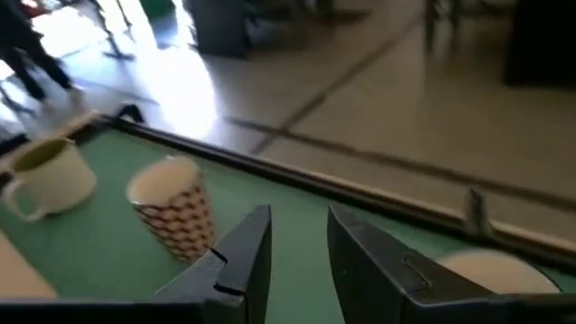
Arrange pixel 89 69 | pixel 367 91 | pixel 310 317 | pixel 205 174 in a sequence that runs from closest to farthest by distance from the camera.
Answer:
pixel 310 317 → pixel 205 174 → pixel 367 91 → pixel 89 69

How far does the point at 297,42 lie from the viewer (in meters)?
3.231

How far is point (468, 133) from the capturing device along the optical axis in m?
1.931

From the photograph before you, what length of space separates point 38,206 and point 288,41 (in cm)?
299.1

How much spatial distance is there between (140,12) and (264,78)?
1.649m

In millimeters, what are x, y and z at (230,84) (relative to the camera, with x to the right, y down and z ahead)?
(-436, -578, 2695)

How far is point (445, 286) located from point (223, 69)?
302.4 cm

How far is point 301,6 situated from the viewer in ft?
10.459

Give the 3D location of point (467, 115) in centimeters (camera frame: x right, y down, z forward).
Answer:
(101.1, -25.9, 206.1)

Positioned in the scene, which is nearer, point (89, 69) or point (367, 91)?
point (367, 91)

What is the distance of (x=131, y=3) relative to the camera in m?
3.346

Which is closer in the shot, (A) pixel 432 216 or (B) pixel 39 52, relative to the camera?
(A) pixel 432 216

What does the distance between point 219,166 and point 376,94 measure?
196.2 cm

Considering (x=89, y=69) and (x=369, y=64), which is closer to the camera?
(x=369, y=64)

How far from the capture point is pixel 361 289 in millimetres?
81

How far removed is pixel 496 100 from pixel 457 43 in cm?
89.0

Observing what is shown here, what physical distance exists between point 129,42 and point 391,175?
3052 mm

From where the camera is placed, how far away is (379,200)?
1.469ft

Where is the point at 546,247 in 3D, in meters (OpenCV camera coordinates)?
(0.258, 0.086, 0.366)

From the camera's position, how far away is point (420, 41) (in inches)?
115.98

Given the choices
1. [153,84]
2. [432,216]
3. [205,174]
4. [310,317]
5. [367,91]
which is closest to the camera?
[310,317]

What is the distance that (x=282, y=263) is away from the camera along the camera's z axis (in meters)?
0.403

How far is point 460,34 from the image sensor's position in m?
2.927
